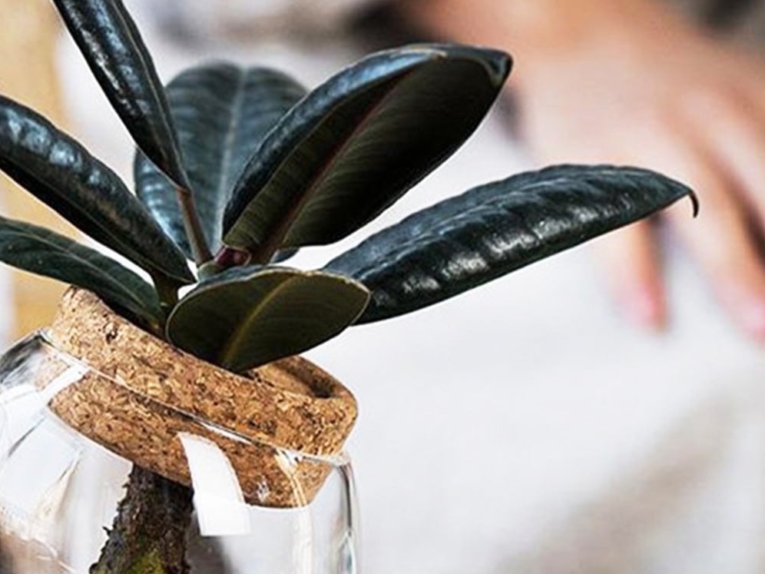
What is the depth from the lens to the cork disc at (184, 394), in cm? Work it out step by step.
Opposite edges: (45, 333), (353, 429)
Real size across the line of sight ≈ 7.2 cm
Size in pixels = √((353 - 45)² + (429 - 333)²) = 323 px
Focal length ≈ 3110 px
Distance = focal length · real size / size in pixels = 3110 · 7.2 / 323 = 69.3 cm
